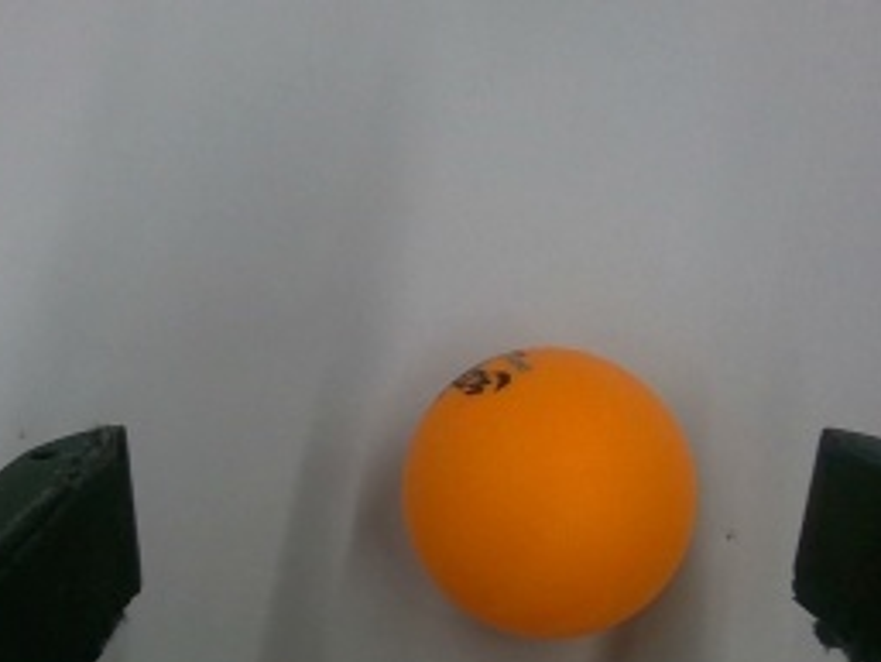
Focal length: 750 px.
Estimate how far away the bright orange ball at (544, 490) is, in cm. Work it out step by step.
Real size ≈ 3.9 cm
Edges: (427, 412), (669, 574)
Size in pixels = sqrt((669 - 427)^2 + (574 - 412)^2) = 291 px
Depth = focal length * real size / size in pixels = 750 * 3.9 / 291 = 10.1 cm
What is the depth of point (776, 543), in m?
0.12
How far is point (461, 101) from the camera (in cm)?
14.3
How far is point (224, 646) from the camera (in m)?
0.13
